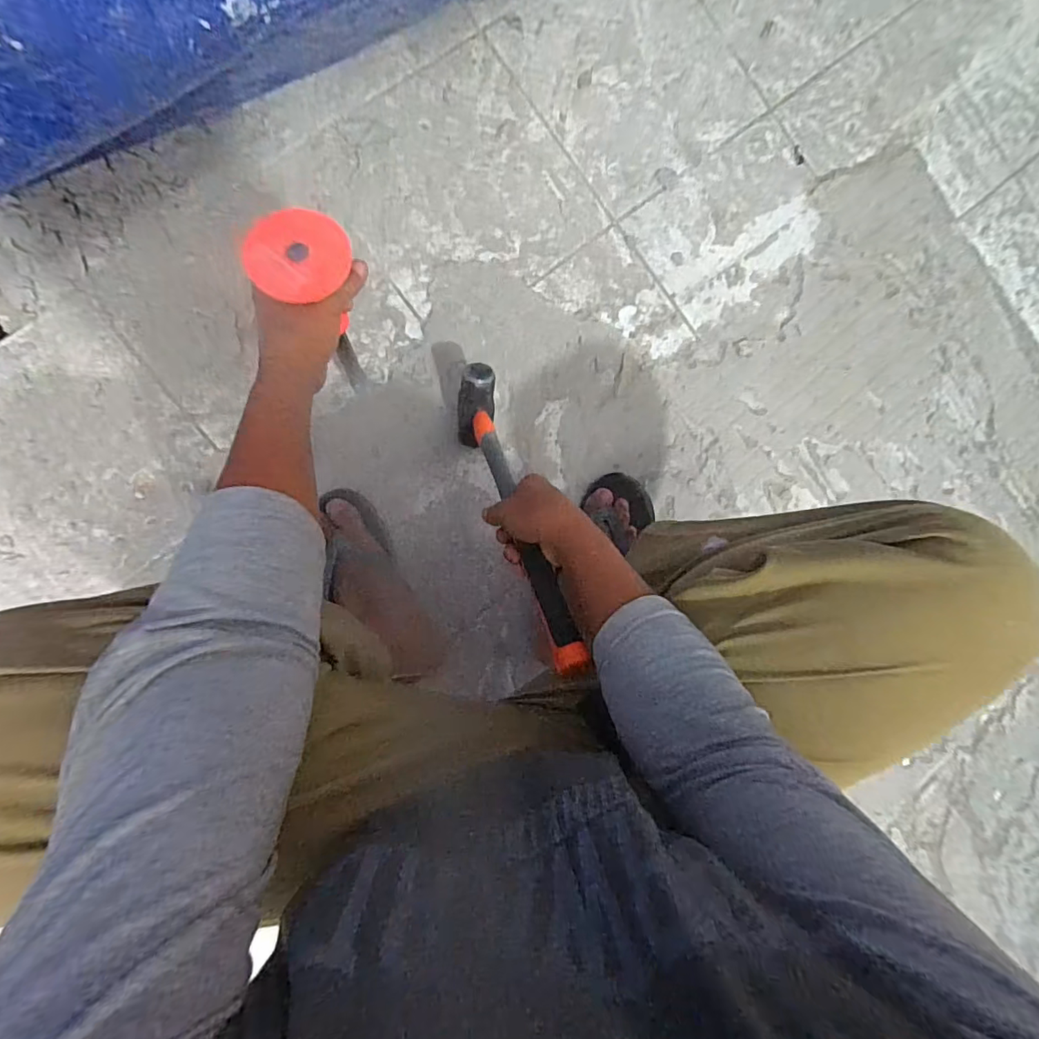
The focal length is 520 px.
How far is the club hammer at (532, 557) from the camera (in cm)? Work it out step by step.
Opposite edges: (463, 366), (568, 676)
Actual size across the line of sight: about 33.5 cm
Size in the image = sqrt((568 - 463)^2 + (676 - 366)^2) = 327 px
Depth = focal length * actual size / size in the image = 520 * 33.5 / 327 = 53.3 cm
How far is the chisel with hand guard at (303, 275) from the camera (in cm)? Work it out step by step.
Opposite edges: (241, 251), (366, 379)
Actual size across the line of sight: about 18.0 cm
Size in the image = sqrt((366 - 241)^2 + (379 - 251)^2) = 179 px
Depth = focal length * actual size / size in the image = 520 * 18.0 / 179 = 52.3 cm
